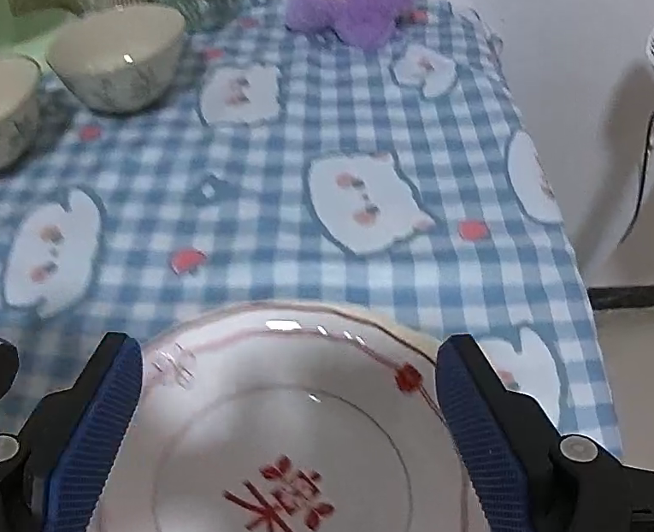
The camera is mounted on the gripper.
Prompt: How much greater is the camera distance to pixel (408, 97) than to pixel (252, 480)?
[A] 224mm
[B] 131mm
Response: A

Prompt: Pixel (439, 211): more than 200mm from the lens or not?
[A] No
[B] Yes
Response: B

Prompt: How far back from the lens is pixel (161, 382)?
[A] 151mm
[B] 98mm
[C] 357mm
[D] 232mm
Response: D

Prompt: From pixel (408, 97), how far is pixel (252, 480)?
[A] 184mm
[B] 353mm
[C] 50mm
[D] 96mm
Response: B

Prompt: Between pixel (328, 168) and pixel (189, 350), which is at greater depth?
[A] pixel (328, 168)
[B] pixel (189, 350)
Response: A

